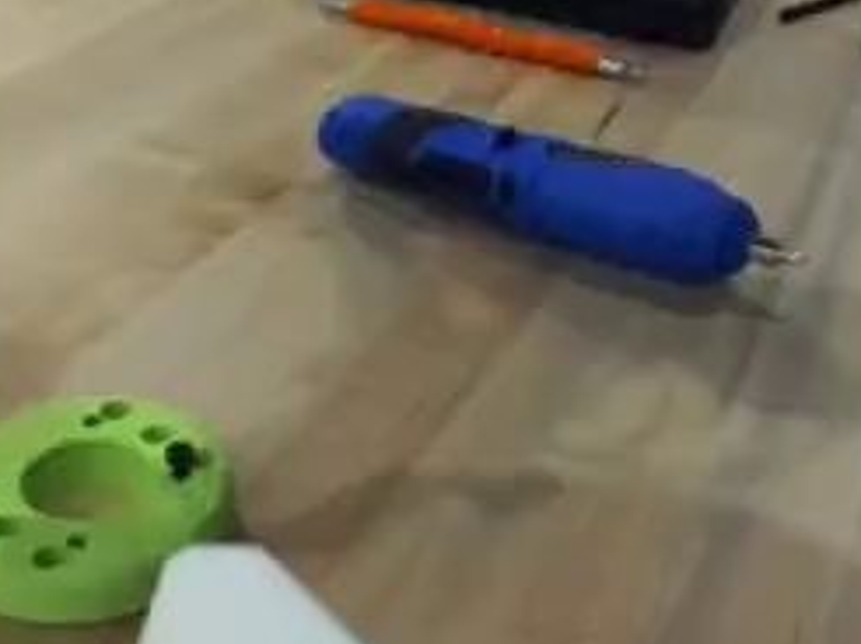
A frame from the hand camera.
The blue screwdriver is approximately 0.04 meters in width.
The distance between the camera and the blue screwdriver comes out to 0.53 meters.
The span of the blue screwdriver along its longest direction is 0.22 meters.
